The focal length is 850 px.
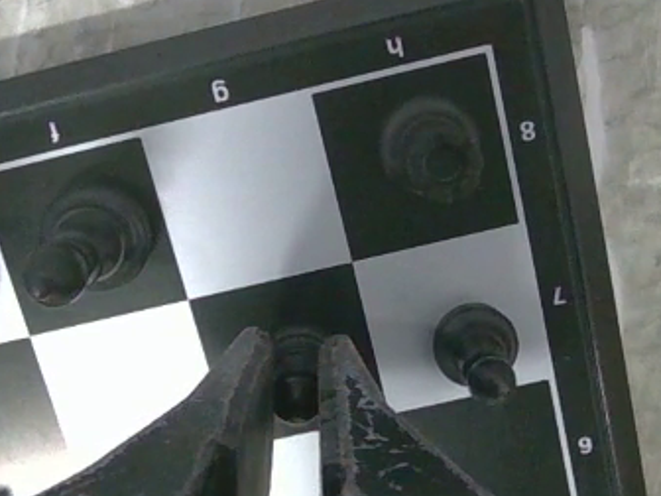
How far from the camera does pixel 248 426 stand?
103 millimetres

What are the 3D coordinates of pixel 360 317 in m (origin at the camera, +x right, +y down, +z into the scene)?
(0.006, 0.013, 0.161)

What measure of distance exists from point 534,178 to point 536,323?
2.8cm

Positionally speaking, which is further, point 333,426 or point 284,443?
point 284,443

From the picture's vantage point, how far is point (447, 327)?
15.9 cm

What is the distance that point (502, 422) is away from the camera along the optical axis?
0.545 ft

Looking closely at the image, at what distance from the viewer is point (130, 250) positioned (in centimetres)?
15.2

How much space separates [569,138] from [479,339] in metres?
0.040

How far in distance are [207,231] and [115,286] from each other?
0.020 metres

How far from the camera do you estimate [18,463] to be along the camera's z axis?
169 millimetres

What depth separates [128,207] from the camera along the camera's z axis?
5.98 inches

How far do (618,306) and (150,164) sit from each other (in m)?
0.100

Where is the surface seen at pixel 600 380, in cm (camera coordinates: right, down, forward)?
(5.2, 2.6, 16.4)

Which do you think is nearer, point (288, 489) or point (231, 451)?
point (231, 451)

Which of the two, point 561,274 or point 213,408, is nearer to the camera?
point 213,408

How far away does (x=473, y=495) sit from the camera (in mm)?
80

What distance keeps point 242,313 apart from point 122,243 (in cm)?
2.7

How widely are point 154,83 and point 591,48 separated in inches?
3.30

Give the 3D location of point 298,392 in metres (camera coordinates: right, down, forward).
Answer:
(-0.006, 0.027, 0.156)

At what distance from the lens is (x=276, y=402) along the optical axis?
0.157m

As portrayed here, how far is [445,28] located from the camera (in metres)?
0.148
